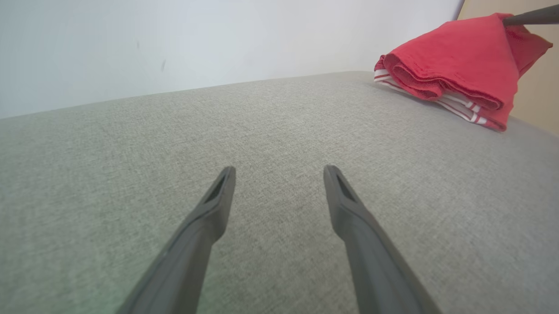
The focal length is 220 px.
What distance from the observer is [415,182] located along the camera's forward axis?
0.153 metres

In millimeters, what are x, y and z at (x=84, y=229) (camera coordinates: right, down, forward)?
(-87, 32, 92)

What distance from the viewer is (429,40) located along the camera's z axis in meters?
0.316

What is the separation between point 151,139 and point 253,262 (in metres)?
0.116

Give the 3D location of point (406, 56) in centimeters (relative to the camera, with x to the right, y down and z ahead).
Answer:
(17.9, -14.3, 31.3)

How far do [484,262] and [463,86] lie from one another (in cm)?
24.5

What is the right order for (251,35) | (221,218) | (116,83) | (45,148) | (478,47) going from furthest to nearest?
(251,35) → (116,83) → (478,47) → (45,148) → (221,218)

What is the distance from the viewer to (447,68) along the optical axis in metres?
0.294

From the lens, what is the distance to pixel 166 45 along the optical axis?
1.274 ft

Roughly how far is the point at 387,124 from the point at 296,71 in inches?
16.45

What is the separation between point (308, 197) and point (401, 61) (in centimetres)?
28.9

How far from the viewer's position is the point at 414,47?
1.047 feet

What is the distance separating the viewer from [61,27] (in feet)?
0.973

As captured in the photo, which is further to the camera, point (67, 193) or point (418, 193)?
point (418, 193)

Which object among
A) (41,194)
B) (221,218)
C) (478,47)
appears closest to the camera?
(221,218)

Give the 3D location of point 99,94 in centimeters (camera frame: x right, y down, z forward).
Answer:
(-30.2, -10.5, 36.0)

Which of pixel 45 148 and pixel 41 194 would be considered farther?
pixel 45 148

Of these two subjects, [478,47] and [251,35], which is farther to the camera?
[251,35]

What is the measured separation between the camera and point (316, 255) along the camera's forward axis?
0.098 meters

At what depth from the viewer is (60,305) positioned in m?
0.068

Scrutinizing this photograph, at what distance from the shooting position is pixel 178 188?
0.119 meters

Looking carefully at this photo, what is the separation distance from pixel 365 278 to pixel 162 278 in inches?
2.27

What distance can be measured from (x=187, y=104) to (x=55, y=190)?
12.9 centimetres
